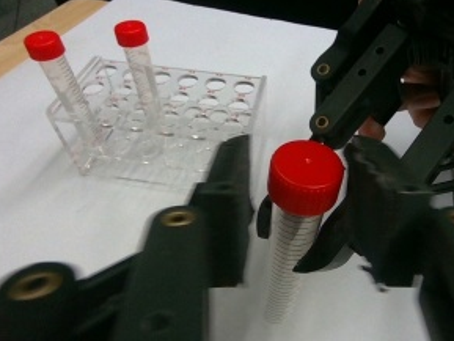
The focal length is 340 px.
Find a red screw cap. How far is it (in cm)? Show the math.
Location: (307, 170)
Endpoints: (300, 214), (310, 142)
Span in the image = √((310 - 300)² + (214 - 142)²) = 73 px
True span ≈ 2.1 cm
Distance from the camera = focal length · true span / span in the image = 340 · 2.1 / 73 = 9.8 cm
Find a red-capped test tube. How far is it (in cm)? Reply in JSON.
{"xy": [43, 43], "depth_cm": 21.4}
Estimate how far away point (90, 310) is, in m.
0.063
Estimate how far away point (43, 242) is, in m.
0.259
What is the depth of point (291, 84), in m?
0.401
